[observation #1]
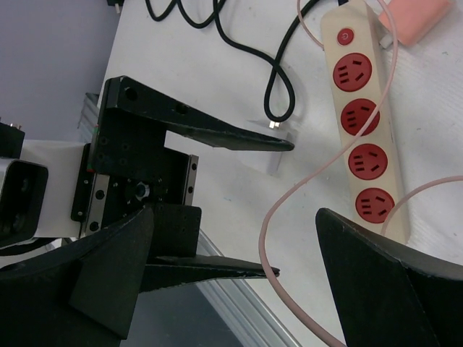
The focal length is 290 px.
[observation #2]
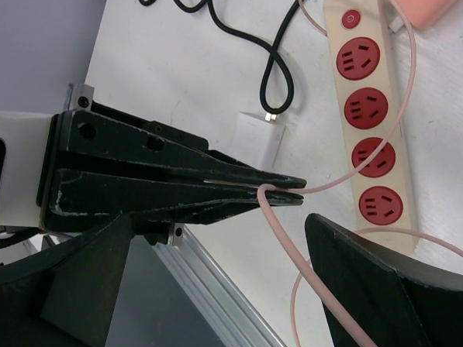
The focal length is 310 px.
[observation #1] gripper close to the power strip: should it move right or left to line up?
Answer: right
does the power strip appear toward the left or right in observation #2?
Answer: right
